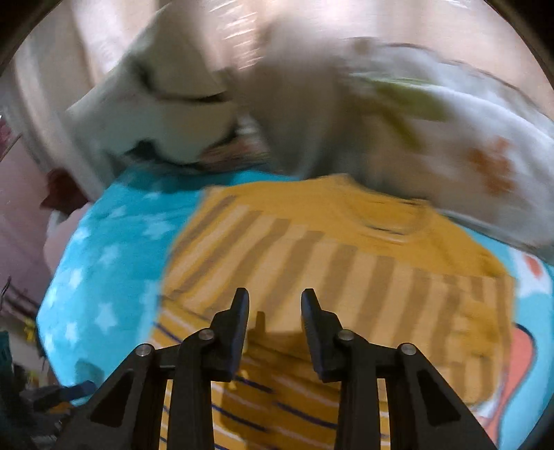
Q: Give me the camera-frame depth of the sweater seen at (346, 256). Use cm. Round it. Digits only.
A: 21
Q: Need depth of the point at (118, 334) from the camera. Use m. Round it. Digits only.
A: 0.20
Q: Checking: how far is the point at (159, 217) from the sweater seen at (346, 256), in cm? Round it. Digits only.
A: 27
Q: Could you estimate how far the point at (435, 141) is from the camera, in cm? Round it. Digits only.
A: 15
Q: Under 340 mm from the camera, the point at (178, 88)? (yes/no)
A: Yes
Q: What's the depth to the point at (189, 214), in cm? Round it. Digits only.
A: 29
